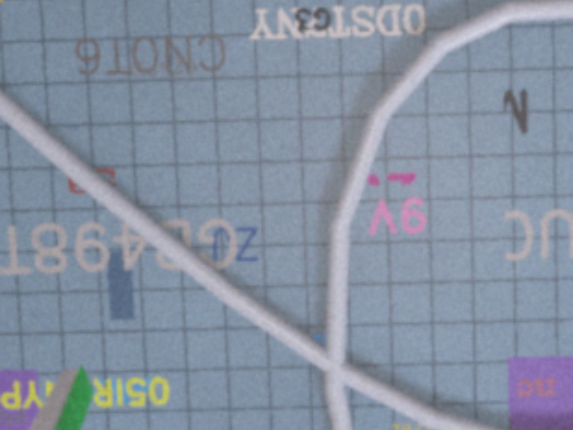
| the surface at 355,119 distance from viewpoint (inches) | 8.1 |
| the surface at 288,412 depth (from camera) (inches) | 8.5 |
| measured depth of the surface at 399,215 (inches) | 8.2 |
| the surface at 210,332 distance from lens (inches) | 8.6 |
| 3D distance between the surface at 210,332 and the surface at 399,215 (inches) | 2.4 |
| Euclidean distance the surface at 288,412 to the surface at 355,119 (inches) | 3.3 |
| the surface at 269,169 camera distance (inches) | 8.3 |
